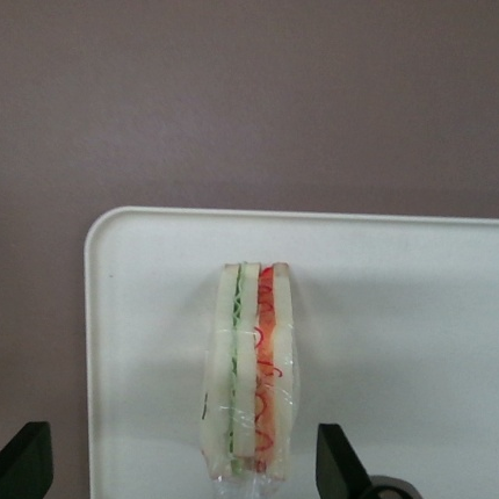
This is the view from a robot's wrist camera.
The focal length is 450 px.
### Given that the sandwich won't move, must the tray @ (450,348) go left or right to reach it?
left

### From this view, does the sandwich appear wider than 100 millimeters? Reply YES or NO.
NO

